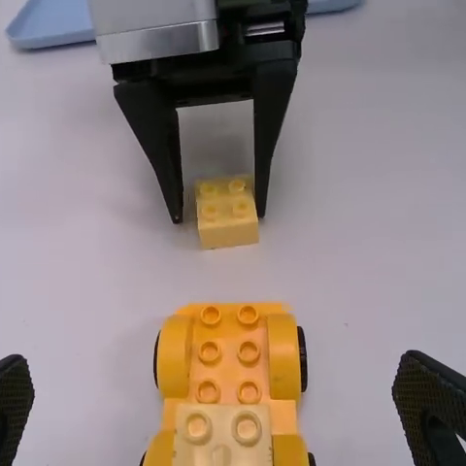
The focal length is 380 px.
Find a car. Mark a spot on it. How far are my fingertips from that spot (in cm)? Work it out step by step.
Where the fingertips would meet: pixel (214, 374), depth ~ 9.5 cm
Car: pixel (230, 371), depth ~ 15.1 cm
Forward = object depth - fingertip depth = 15.1 - 9.5 = 5.6 cm
Right of the fingertips ~ 0.7 cm
Down from the fingertips ~ 1.9 cm
Distance = sqrt(forward**2 + right**2 + down**2) = sqrt(5.6**2 + 0.7**2 + 1.9**2) = 6.0 cm
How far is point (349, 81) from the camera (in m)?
0.300
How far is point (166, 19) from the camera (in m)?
0.135
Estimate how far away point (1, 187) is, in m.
0.271
